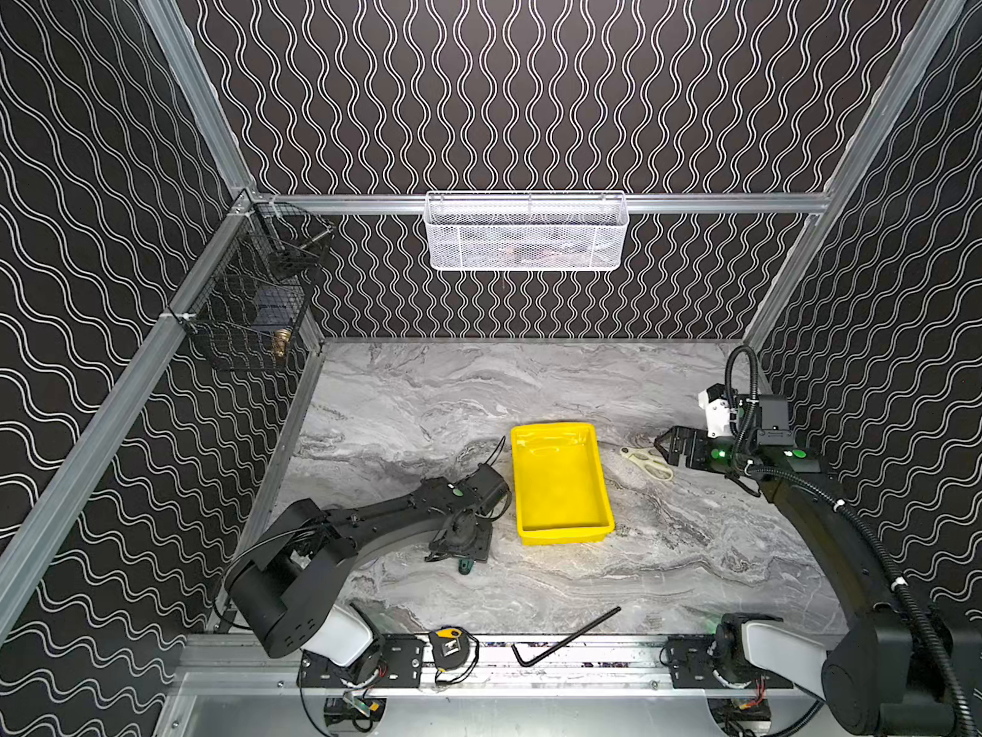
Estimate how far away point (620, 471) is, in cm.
98.8
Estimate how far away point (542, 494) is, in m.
0.939
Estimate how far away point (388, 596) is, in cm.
83.1
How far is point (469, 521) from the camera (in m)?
0.660
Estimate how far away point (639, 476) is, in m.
0.984
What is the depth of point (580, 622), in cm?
80.2
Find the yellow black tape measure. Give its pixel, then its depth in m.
(450, 644), 0.750 m
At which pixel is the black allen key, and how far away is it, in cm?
(576, 634), 78.3 cm
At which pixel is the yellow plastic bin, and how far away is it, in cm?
(561, 491), 94.0 cm
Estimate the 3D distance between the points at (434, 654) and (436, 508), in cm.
31.3
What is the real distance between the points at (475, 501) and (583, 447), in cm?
38.4
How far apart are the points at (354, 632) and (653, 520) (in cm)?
59.0
